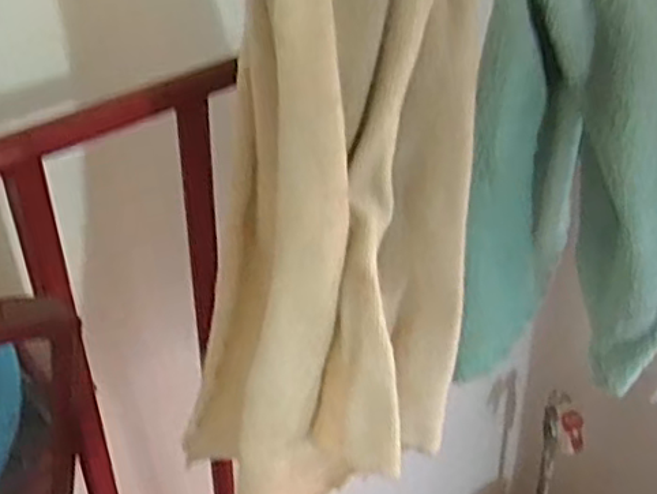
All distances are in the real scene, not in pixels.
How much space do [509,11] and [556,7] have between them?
2.1 centimetres

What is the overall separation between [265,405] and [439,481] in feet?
2.95

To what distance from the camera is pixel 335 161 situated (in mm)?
285

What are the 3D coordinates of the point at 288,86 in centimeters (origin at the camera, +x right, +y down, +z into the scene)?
(-1.2, -5.5, 27.0)

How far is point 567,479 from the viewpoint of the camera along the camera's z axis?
1.40 meters

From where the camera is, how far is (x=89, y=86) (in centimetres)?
45.9

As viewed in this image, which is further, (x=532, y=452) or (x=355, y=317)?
(x=532, y=452)

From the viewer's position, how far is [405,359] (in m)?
0.36

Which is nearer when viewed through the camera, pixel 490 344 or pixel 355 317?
pixel 355 317

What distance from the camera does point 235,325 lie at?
35.6 cm

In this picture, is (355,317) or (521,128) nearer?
(355,317)

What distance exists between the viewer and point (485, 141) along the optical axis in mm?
367

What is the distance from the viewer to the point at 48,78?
442 millimetres

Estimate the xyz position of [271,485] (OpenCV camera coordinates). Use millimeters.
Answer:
(-25, 110, 354)

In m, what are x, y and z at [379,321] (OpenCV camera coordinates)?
(0.023, 0.031, 0.320)

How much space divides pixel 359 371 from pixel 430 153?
0.320 ft

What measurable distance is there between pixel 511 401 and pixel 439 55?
1.08m

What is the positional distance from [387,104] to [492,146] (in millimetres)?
99

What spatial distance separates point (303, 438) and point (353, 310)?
0.07 metres

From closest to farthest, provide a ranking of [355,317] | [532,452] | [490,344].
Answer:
[355,317]
[490,344]
[532,452]

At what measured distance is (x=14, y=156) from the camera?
1.098ft

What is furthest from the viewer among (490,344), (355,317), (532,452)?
(532,452)

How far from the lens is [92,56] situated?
456mm
